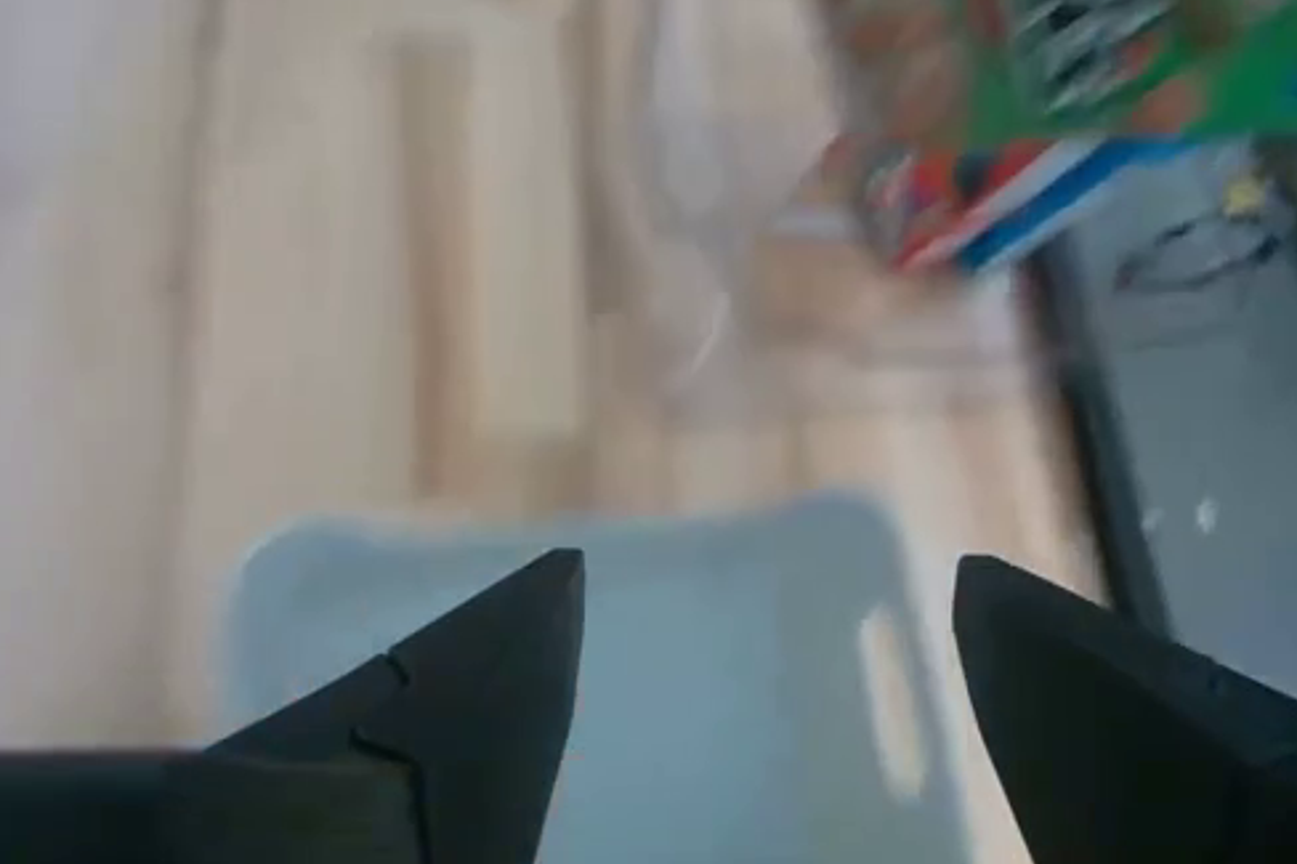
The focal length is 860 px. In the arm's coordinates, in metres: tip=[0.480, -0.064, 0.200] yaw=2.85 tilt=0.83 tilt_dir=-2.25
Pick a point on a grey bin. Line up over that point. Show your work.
Grey bin: pixel (657, 671)
Spot straight below the gripper: (496, 708)
Gap right in the picture ≈ 0.057 m
Gap up in the picture ≈ 0.015 m
Picture right, in the arm's axes = (cos(yaw), sin(yaw)) = (cos(2.85), sin(2.85)) = (-0.958, 0.287)
Picture up, in the arm's axes = (-sin(yaw), cos(yaw)) = (-0.287, -0.958)
Move = gap right * picture right + gap up * picture up = 0.057 * (-0.958, 0.287) + 0.015 * (-0.287, -0.958) = (-0.059, 0.002) m
Target = tip + move = (0.480, -0.064) + (-0.059, 0.002) = (0.421, -0.062) m
Distance to move = sqrt((-0.059)^2 + 0.002^2) = 0.059 m
Lined up before the move (within 0.02 m)? 0.059 >= 0.02, so no
